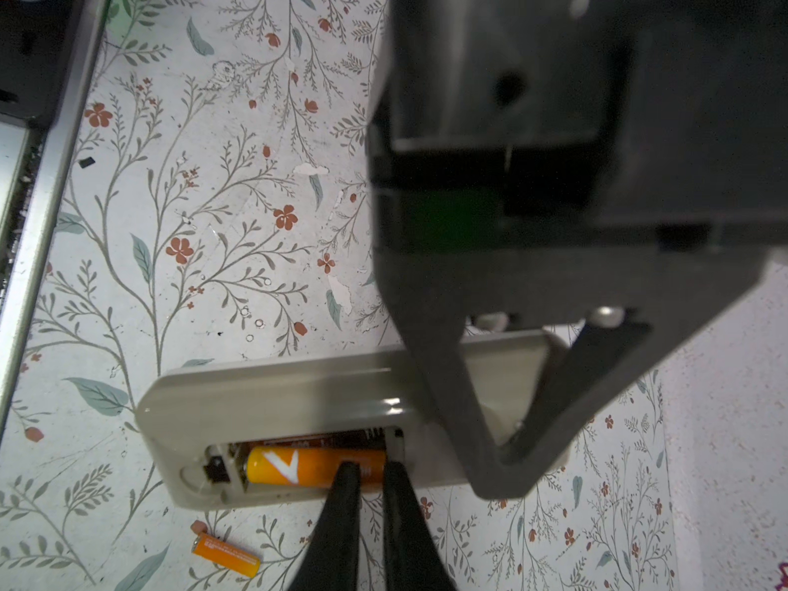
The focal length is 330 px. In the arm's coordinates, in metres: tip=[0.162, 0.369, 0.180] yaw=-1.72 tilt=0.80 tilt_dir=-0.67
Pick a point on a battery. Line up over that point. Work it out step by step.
Battery: pixel (281, 465)
Going straight down, the gripper lands at: (262, 412)
Offset right in the image ≈ -0.022 m (measured in the arm's xy plane; from this camera angle, the point appears right of the landing spot)
Offset up in the image ≈ 0.003 m
Image right, in the arm's axes = (cos(yaw), sin(yaw)) = (cos(-1.72), sin(-1.72)) = (-0.149, -0.989)
Image up, in the arm's axes = (-sin(yaw), cos(yaw)) = (0.989, -0.149)
Move = offset right · image right + offset up · image up = -0.022 · (-0.149, -0.989) + 0.003 · (0.989, -0.149) = (0.006, 0.021) m
New position = tip + move = (0.162, 0.369) + (0.006, 0.021) = (0.168, 0.390) m
Length of the move = √(0.006² + 0.021²) = 0.022 m
Lined up already (within 0.02 m)? 0.022 ≥ 0.02, so no
